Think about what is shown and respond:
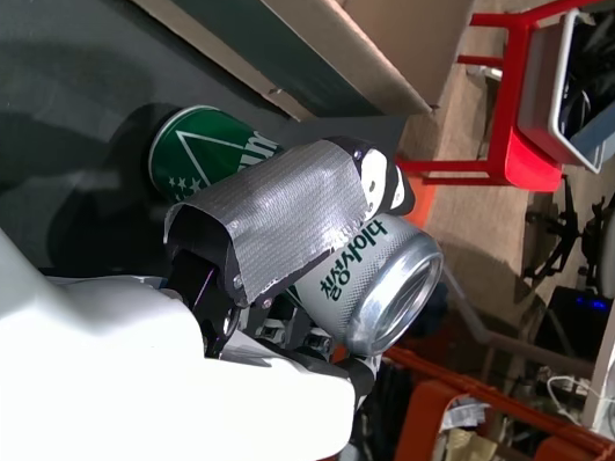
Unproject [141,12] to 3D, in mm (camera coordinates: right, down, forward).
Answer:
(-76, -100, 204)

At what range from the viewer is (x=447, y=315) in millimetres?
1706

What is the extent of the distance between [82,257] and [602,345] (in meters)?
1.226

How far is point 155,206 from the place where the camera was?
8.87 inches

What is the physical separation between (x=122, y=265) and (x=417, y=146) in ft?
4.820

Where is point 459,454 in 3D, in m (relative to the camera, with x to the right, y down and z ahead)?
(0.352, 0.520, 1.068)

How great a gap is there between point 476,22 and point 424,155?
0.570 m

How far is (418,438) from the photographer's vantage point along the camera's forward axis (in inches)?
40.55

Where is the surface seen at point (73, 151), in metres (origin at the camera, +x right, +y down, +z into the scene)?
(-0.101, -0.034, 0.194)

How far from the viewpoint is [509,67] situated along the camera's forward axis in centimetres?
108.8

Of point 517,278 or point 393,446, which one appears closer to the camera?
point 393,446

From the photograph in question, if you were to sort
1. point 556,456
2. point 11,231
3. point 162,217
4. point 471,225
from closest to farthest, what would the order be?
point 11,231 < point 162,217 < point 556,456 < point 471,225

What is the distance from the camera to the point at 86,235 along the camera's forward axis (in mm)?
204

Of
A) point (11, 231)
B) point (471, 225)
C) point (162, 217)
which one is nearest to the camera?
point (11, 231)

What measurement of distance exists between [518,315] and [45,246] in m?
2.596

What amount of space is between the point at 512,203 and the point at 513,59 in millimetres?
1239

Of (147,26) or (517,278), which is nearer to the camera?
(147,26)

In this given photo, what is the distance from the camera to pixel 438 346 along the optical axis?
5.543 feet

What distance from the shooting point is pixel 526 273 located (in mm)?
2438

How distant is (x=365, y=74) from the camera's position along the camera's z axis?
8.41 inches

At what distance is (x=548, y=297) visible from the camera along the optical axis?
2.688 metres

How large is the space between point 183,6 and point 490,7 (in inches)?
77.78

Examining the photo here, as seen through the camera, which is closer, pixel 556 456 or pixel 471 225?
pixel 556 456
